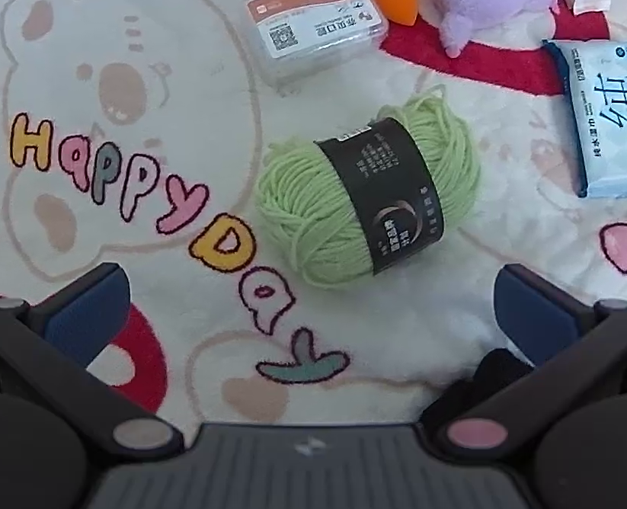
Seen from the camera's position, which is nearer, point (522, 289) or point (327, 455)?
point (327, 455)

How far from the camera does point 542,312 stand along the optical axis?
0.12 meters

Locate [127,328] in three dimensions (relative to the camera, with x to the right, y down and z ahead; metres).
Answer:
(-0.106, 0.045, 0.317)

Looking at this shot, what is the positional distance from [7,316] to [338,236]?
7.85 inches

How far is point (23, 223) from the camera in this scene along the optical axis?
334 mm

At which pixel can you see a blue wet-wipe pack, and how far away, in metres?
(622,120), 0.347 metres

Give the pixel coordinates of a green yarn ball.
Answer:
(370, 200)

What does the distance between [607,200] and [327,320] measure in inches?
8.03

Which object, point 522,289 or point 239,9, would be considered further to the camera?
point 239,9

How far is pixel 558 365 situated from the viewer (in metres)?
0.08

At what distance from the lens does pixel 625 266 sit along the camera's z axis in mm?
321

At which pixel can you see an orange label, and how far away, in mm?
[313, 33], 347 mm

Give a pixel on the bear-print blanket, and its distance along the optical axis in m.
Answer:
[35, 33], 0.371 m

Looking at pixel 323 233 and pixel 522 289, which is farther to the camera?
pixel 323 233

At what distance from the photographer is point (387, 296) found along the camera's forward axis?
321 millimetres

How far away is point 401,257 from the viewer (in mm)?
300

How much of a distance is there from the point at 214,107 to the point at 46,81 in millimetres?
128

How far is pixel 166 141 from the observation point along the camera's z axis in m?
0.35

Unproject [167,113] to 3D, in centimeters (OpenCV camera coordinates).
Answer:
(-9.6, -9.0, 35.4)

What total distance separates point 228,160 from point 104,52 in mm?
129

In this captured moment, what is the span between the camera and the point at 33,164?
344mm
